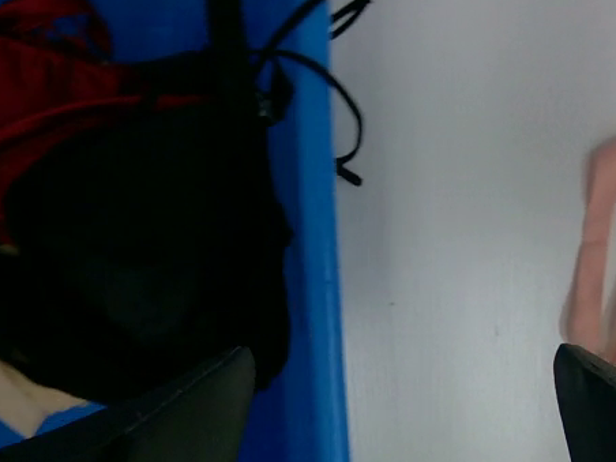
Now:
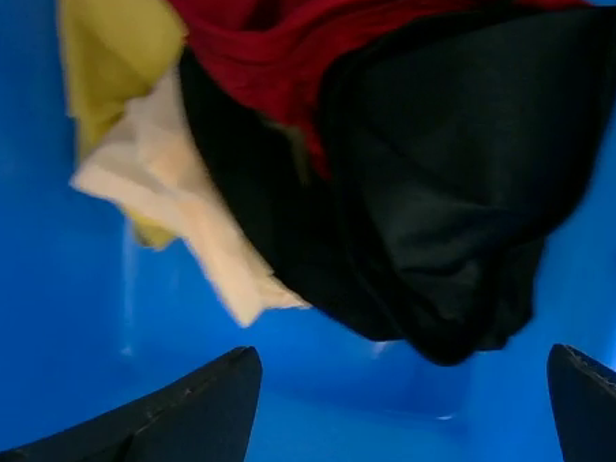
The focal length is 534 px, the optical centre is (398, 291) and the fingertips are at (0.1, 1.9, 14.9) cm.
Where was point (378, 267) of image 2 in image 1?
[116, 344]
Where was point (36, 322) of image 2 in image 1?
out of view
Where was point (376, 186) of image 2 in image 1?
[79, 271]
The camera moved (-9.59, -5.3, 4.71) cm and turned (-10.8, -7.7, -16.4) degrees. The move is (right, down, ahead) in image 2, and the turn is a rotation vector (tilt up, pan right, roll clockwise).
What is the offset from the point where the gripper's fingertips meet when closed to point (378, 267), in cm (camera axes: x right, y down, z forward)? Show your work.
Same point in image 1: (116, 344)
Lens distortion: small
Without the rotation = (116, 344) rotated by (10.8, 7.7, 16.4) degrees = (209, 176)
Shift in x = 209 - 378 = -169 px
Pixels from centre = 209 - 398 = -189 px
Depth = (focal length · move right - pixels from centre · move ahead) / shift = (534 · (-9.59) - (-189) · 4.71) / (-169) = (-5121.06 - (-890.19)) / (-169) = -4230.87 / (-169) = 25.0 cm
Right of the camera = (x - centre x) · depth / focal length = (378 - 398) · 25.0 / 534 = -0.9 cm
Down from the camera = (y - centre y) · depth / focal length = (267 - 291) · 25.0 / 534 = -1.1 cm
From the fingertips = (right, down, depth) - fingertips = (-0.9, -1.1, 25.0) - (0.1, 1.9, 14.9) = (-1.0, -3.0, 10.1) cm
Between the fingers? no
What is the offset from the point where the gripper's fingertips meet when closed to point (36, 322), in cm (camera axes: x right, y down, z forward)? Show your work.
Same point in image 1: out of view, so can't triangulate
Depth by eye ≈ 27.1 cm
Right of the camera ≈ -18.6 cm
Down from the camera ≈ 1.6 cm
From the fingertips = (right, down, depth) - fingertips = (-18.6, 1.6, 27.1) - (0.1, 1.9, 14.9) = (-18.7, -0.3, 12.2) cm
Between the fingers? no
